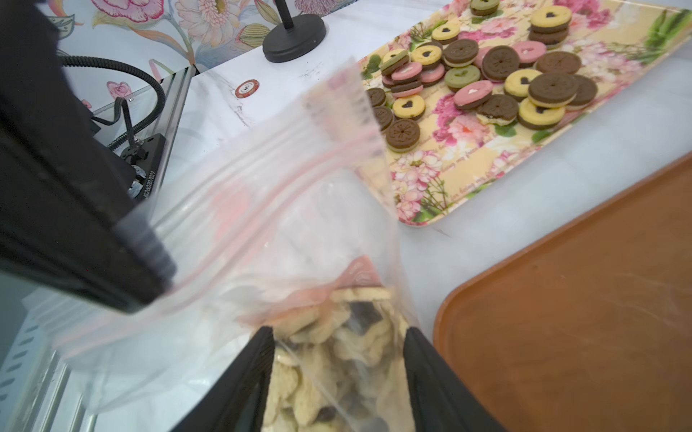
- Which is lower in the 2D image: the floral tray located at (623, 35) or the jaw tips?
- The jaw tips
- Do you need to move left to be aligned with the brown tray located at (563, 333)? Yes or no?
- No
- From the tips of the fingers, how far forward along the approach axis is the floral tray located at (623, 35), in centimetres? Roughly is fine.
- About 20 cm
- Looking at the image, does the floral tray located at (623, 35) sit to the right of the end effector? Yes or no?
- Yes
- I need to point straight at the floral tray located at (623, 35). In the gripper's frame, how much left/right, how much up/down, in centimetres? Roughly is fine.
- 26 cm right, 12 cm up
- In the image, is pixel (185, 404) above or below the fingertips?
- Below
